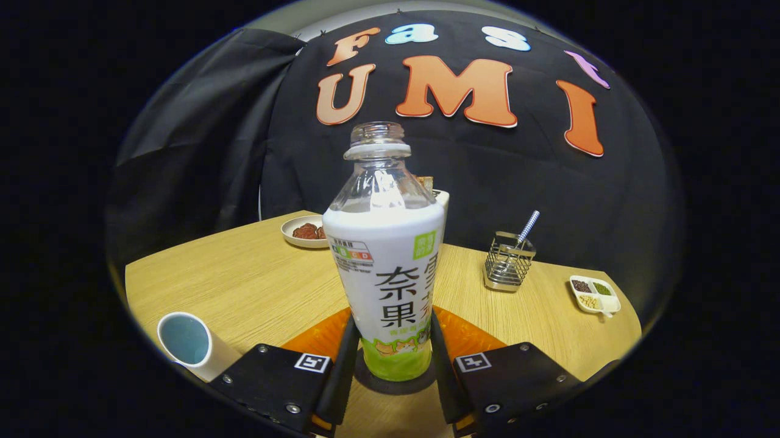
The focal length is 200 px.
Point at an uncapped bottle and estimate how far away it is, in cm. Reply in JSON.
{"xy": [390, 268], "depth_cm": 7.7}
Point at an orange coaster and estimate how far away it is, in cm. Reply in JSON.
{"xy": [473, 337], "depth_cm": 9.0}
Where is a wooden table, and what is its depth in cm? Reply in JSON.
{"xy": [255, 274], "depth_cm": 30.2}
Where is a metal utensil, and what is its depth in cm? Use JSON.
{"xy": [528, 226], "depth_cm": 33.7}
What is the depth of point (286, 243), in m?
0.444
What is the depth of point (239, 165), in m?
0.729
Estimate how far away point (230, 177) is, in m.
0.710
